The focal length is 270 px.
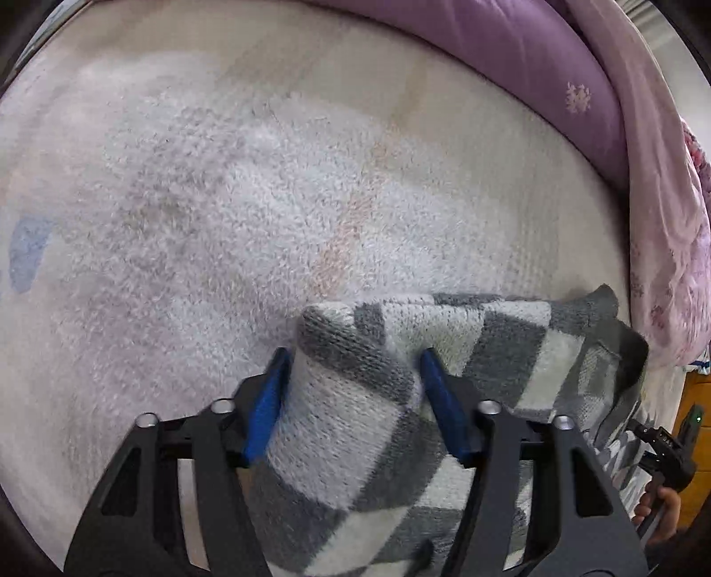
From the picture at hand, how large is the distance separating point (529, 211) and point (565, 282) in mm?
50

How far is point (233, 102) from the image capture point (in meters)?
0.105

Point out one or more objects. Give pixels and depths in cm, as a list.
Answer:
- blanket-covered bed [177, 221]: 9.6 cm

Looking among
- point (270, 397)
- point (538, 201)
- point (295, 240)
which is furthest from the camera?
point (538, 201)

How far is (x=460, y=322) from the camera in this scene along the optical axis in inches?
4.19

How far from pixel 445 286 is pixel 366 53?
0.149m

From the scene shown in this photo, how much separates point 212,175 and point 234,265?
0.043 m

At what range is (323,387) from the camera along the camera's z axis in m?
0.093

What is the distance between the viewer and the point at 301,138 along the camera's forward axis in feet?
0.360

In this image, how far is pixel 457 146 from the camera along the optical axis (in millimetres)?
126

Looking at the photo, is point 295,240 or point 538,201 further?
point 538,201

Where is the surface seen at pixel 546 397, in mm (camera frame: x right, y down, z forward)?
(110, 63, 119)

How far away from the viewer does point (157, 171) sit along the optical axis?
0.095 meters

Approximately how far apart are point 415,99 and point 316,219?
0.308 ft

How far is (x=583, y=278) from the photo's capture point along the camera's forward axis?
0.139 meters

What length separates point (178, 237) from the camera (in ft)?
0.315

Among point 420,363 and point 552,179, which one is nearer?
point 420,363

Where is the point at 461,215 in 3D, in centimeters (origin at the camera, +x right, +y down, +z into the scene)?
(5.1, -3.4, 12.1)
